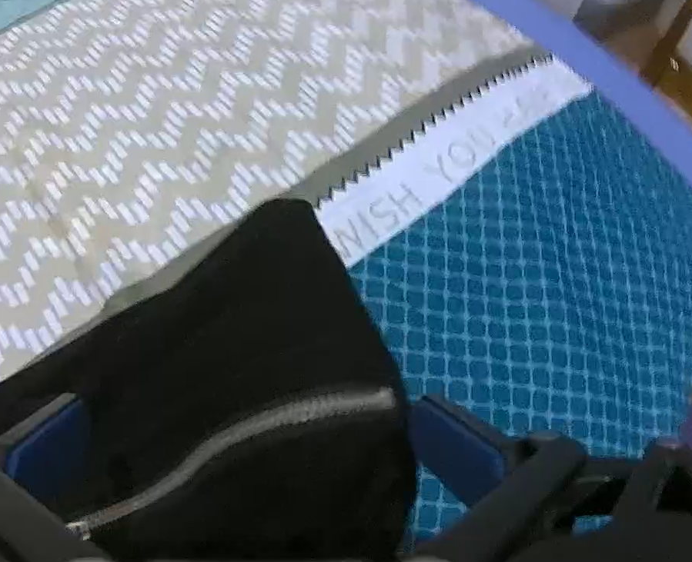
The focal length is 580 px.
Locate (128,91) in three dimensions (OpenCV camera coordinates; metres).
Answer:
(-0.138, -0.124, 0.336)

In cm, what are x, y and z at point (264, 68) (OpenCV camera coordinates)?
(-5.1, -14.0, 35.6)

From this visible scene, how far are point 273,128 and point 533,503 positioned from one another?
29.3 cm

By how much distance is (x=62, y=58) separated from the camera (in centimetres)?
34.7

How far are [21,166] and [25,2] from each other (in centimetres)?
18.9

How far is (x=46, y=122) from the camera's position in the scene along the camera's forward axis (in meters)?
0.317

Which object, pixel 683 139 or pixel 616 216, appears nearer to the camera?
pixel 616 216

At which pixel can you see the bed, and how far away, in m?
(90, 172), 0.303 m

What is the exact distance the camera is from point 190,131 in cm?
32.5

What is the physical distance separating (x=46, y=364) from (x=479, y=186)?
0.253 m

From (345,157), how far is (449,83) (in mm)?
103

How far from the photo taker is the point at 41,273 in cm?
27.0

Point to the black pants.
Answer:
(244, 357)

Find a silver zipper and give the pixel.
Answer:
(244, 433)

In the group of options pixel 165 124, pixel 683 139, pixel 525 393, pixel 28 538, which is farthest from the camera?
pixel 683 139

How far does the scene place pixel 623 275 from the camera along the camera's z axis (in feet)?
1.060

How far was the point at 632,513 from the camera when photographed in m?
0.074

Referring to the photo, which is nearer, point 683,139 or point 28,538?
point 28,538

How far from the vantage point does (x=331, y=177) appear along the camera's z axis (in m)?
0.320

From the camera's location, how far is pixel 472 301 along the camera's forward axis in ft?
0.966
